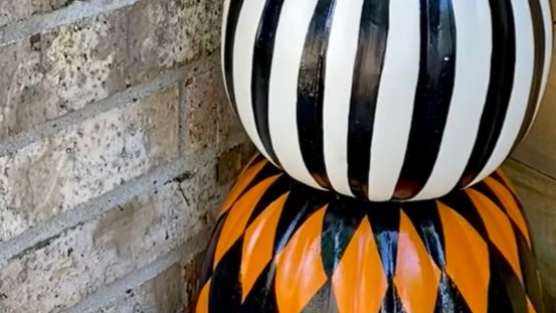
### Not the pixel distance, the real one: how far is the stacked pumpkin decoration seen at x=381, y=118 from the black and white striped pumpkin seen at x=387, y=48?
6 cm

